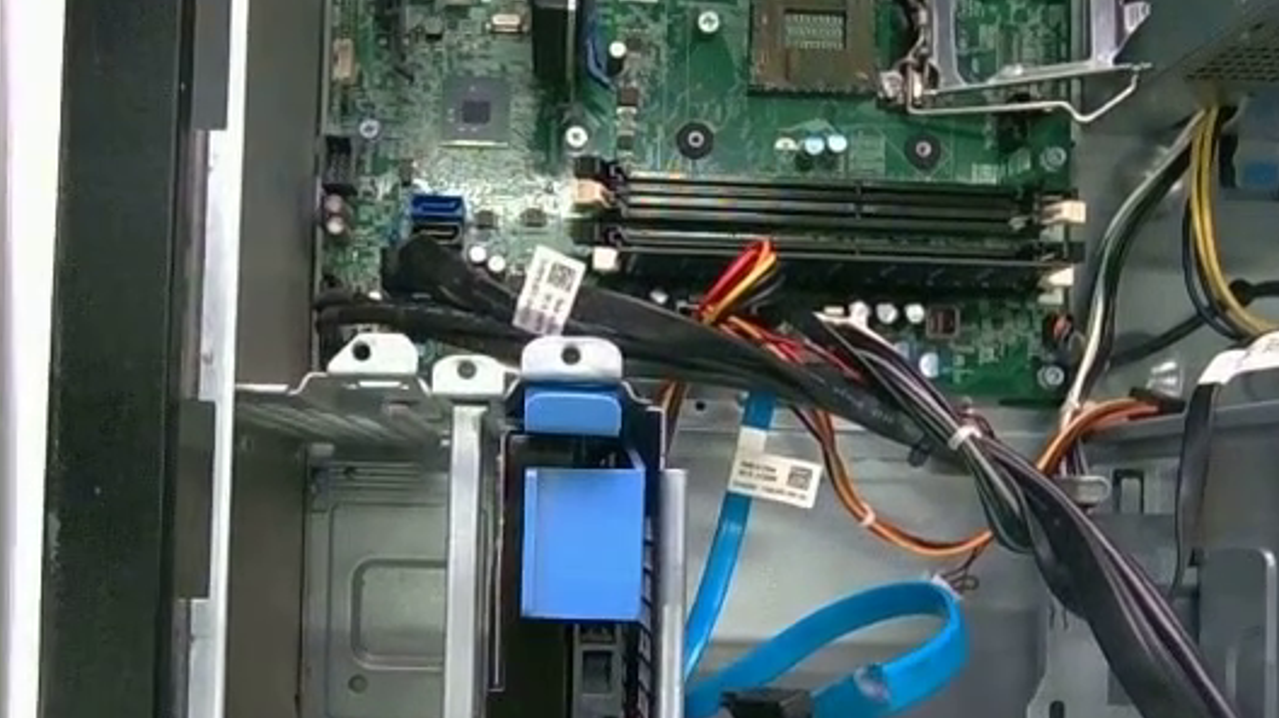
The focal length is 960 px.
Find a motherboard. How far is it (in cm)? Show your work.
Position in the image: (641, 83)
Opposite edges: (320, 146), (1072, 146)
Span in pixels = 1072 - 320 = 752 px
Actual span ≈ 24.4 cm
Depth = focal length * actual span / span in pixels = 960 * 24.4 / 752 = 31.1 cm
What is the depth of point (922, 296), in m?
0.31
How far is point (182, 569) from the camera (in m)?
0.15
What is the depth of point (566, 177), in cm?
30.9
